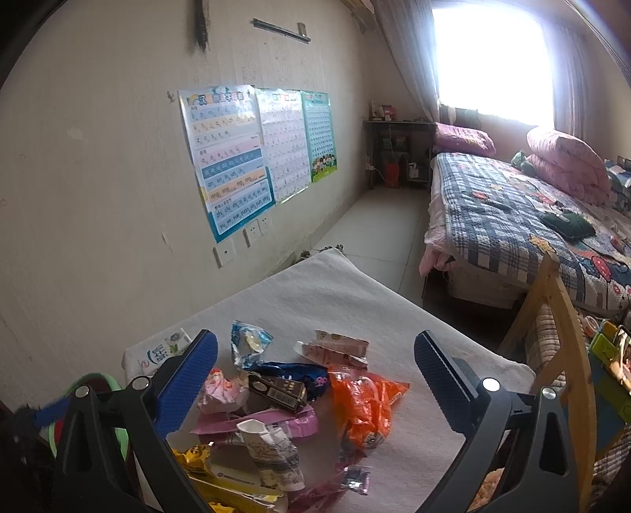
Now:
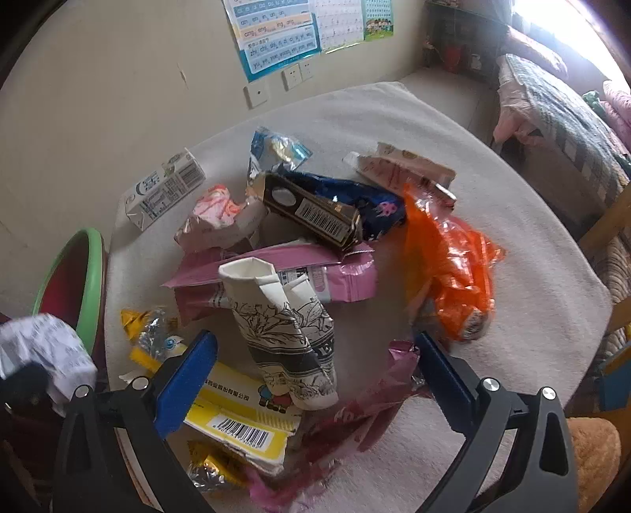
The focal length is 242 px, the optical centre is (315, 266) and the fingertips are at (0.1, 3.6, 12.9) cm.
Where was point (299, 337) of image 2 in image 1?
[280, 456]
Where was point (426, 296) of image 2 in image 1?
[346, 428]
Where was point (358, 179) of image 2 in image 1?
[303, 361]
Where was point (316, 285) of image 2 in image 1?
[284, 430]
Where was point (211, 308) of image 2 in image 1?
[227, 444]
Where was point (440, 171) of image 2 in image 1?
[358, 344]
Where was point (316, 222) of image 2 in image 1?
[279, 399]
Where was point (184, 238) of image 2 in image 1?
[204, 407]
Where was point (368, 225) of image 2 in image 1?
[311, 392]
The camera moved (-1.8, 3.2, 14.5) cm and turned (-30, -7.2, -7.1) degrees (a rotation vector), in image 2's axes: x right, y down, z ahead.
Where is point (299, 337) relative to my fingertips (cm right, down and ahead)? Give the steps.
Match in image 1: (280, 456)
Lens distortion: too large to triangulate
Depth by eye ~ 11.0 cm
Right of the camera ~ -0.7 cm
Down from the camera ~ 3.4 cm
From the fingertips = (right, down, depth) - fingertips = (-0.7, 3.4, 11.0) - (0.1, 3.6, 12.9) = (-0.8, -0.2, -1.9) cm
Between the fingers? yes
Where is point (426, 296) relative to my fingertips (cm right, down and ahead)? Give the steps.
Match in image 1: (346, 428)
Lens distortion: too large to triangulate
Depth by eye ~ 14.0 cm
Right of the camera ~ 7.0 cm
Down from the camera ~ 1.9 cm
From the fingertips = (right, down, depth) - fingertips = (7.0, 1.9, 14.0) - (0.1, 3.6, 12.9) = (6.9, -1.7, 1.1) cm
Between the fingers? no
